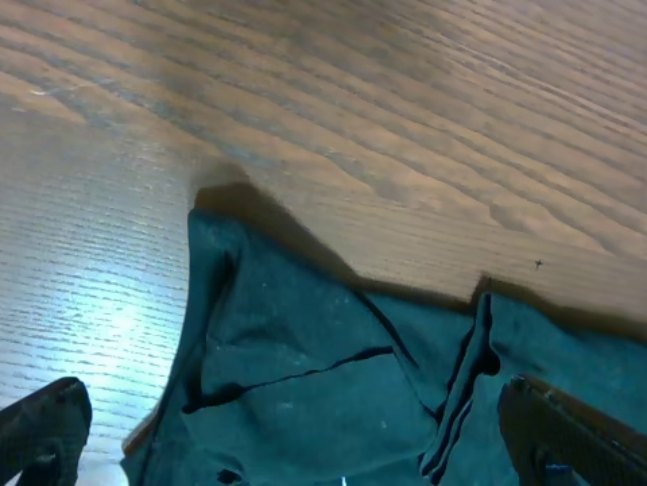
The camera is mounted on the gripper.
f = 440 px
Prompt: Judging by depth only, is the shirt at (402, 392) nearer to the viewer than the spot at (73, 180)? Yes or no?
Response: No

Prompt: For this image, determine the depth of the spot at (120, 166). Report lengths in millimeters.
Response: Approximately 222 millimeters.

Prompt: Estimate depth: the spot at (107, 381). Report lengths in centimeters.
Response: The spot at (107, 381) sits about 23.9 centimeters away.

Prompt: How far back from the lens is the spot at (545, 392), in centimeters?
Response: 8.3 centimeters or so.

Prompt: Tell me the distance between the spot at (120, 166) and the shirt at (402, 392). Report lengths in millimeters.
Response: It comes to 204 millimeters.

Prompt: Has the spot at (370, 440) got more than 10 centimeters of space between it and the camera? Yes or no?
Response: Yes

